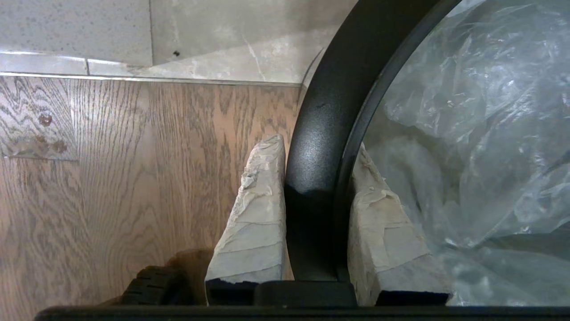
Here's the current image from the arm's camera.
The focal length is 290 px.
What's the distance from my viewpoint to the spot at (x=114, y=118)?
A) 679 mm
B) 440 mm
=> B) 440 mm
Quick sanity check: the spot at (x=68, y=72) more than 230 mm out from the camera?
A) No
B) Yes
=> B) Yes
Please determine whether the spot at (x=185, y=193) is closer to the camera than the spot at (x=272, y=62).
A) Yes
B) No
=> B) No
